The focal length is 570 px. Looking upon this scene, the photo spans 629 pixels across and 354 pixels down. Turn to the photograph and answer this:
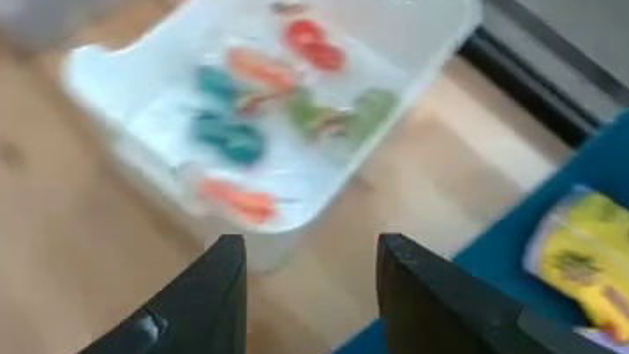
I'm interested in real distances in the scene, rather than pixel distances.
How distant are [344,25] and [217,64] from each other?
9.7 cm

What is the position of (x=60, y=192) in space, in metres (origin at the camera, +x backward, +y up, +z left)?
(-0.312, -0.009, 0.142)

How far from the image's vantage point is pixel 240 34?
0.359 metres

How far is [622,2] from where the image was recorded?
6.118 ft

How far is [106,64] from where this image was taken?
28.3 cm

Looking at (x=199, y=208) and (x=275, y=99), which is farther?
(x=275, y=99)

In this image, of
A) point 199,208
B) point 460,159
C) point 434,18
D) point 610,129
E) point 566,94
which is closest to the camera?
point 199,208

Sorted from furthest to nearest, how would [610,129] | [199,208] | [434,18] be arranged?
[434,18] → [610,129] → [199,208]

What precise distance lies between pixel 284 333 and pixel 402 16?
0.203m

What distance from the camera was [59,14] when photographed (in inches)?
13.35

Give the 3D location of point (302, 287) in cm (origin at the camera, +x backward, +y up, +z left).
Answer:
(-31.2, -6.0, 0.7)

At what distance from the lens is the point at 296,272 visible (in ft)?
1.036

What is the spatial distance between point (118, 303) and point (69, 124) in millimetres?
116

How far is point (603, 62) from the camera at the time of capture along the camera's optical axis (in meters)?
1.728

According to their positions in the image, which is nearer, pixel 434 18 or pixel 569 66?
pixel 434 18

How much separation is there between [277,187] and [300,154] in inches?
1.05

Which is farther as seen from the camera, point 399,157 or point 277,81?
point 399,157

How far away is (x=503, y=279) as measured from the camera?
0.334 m

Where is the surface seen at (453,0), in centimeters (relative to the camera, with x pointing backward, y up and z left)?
(-33.0, 10.0, -7.9)

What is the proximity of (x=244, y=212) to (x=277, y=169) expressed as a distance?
3.8 centimetres

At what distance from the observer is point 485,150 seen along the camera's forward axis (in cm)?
37.8

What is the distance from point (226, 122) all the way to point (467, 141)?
0.514ft

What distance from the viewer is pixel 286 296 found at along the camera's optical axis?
30.8cm
